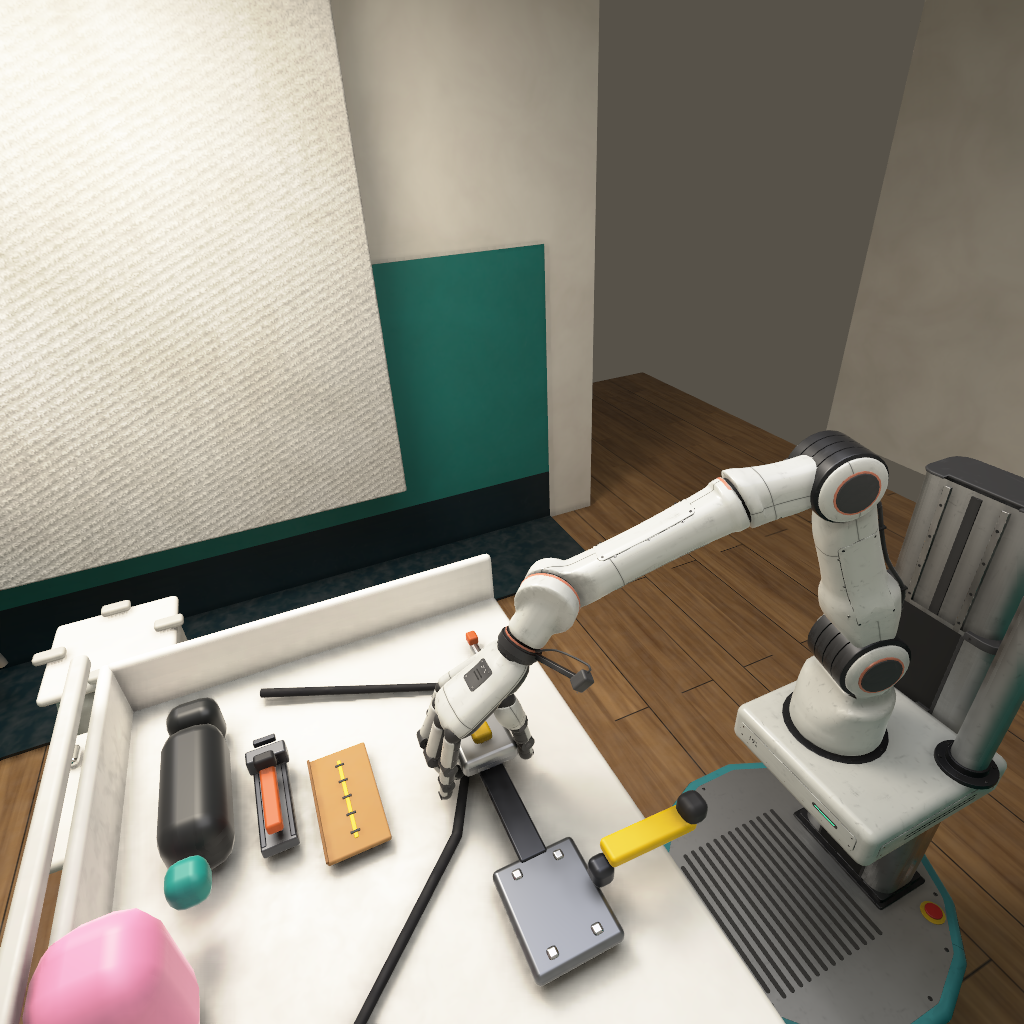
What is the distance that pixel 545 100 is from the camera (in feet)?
7.721

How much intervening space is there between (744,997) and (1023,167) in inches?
137.76

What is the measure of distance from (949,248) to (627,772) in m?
3.010

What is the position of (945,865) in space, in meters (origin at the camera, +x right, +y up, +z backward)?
(1.168, -0.953, -1.670)

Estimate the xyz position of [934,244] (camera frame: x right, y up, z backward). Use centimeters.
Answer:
(213.9, 135.4, -313.8)

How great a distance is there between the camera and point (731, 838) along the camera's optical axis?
149.8 cm

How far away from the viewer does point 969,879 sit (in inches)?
64.44

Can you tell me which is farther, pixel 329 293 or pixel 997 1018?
pixel 329 293

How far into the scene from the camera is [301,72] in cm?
186.2

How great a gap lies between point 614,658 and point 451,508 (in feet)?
3.590

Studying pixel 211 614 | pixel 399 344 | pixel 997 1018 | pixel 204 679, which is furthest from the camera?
pixel 211 614

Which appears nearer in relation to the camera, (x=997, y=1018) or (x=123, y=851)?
(x=123, y=851)

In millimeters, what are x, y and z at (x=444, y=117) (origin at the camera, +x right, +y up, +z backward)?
(-244, 1426, -2241)

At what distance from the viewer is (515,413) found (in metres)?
2.915

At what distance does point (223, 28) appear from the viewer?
1745 millimetres

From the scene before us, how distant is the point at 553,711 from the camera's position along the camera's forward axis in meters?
1.072

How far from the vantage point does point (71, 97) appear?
1683 millimetres

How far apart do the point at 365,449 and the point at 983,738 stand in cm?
211.2

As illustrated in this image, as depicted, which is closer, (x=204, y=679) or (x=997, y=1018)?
(x=204, y=679)

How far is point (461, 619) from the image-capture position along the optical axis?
4.233ft

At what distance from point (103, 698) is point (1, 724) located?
1761 millimetres

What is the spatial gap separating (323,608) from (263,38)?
1.704m

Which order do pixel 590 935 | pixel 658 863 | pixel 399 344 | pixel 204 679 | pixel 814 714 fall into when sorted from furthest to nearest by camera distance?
pixel 399 344 > pixel 204 679 > pixel 814 714 > pixel 658 863 > pixel 590 935
